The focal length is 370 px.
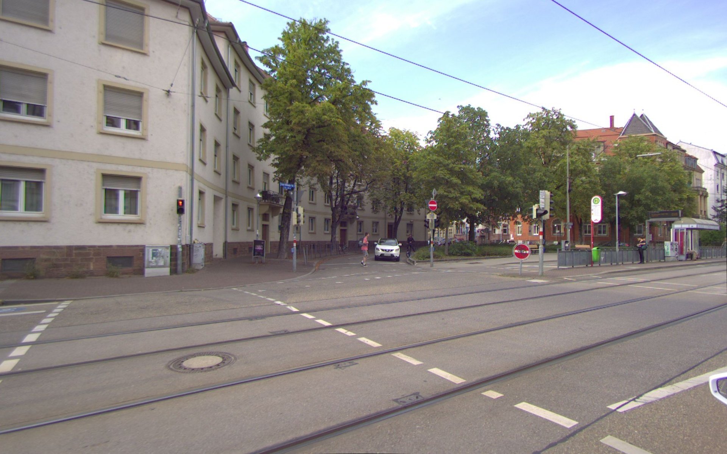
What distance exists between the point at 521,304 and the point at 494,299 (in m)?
0.71

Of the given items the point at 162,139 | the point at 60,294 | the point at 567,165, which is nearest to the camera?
the point at 60,294

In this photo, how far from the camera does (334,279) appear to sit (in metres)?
13.4

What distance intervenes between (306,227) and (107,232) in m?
25.7

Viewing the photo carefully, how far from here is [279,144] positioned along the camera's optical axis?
19895 mm

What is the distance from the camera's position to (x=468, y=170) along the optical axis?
96.2 feet

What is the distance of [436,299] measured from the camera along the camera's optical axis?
8897 mm

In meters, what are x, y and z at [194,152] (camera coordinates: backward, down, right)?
(-16.96, -3.39, -7.79)

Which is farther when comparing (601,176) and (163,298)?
(601,176)

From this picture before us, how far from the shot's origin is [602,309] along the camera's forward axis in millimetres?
7835

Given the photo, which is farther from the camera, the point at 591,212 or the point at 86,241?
the point at 591,212

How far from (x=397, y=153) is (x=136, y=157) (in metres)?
32.7

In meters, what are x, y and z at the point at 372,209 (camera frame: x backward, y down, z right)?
(-42.86, -2.23, 0.72)

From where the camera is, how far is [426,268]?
18905mm

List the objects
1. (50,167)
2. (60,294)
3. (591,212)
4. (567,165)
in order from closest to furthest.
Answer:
(60,294) → (50,167) → (591,212) → (567,165)

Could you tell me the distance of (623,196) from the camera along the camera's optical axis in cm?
4487

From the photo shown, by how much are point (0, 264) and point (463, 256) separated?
77.1ft

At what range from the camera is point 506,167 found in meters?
37.1

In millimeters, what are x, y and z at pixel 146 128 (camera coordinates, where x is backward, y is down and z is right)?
(-13793, -3619, -8129)

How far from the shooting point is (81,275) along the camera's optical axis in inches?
494

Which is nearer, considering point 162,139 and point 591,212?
point 162,139

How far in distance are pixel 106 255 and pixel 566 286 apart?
15.4 metres

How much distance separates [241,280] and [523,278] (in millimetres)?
10228
